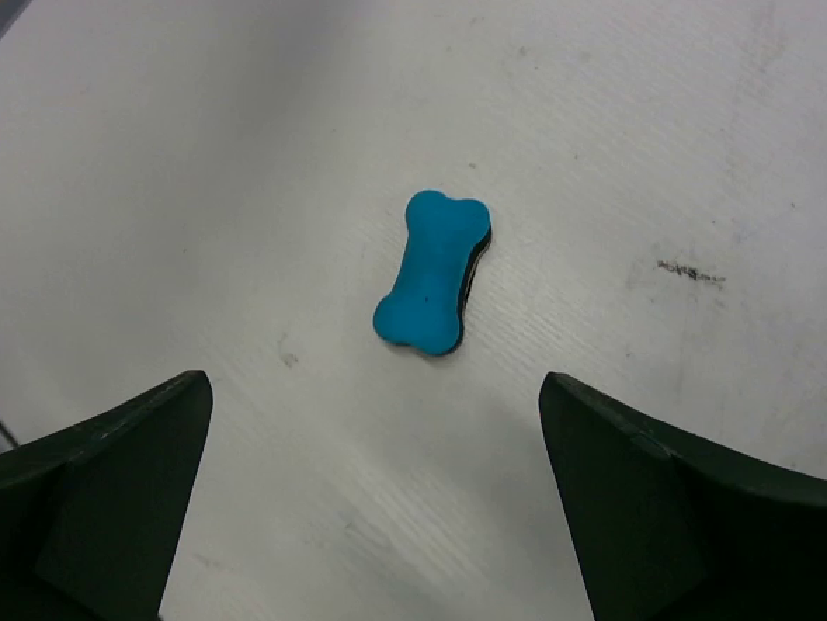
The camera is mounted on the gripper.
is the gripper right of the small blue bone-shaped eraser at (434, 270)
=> no
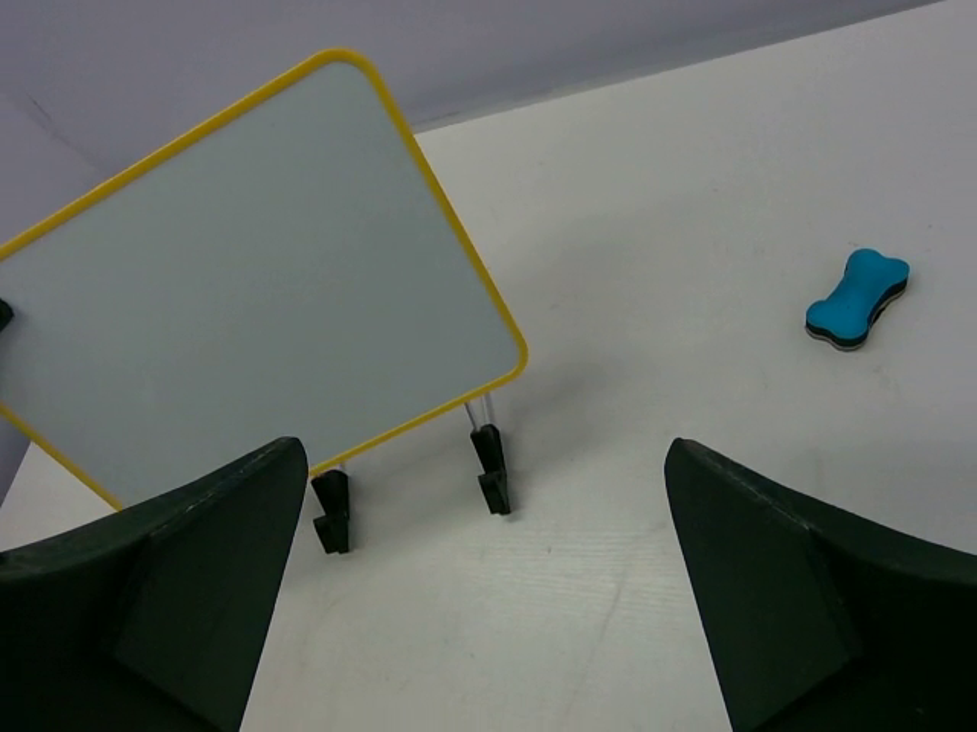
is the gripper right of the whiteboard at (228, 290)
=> yes
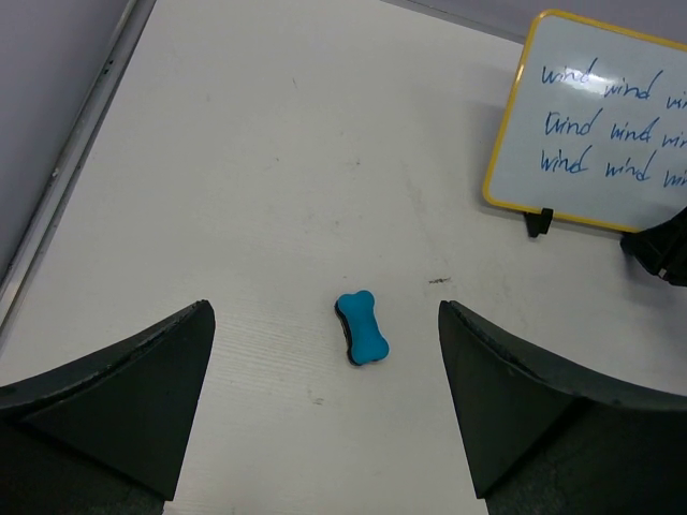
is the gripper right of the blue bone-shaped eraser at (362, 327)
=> no
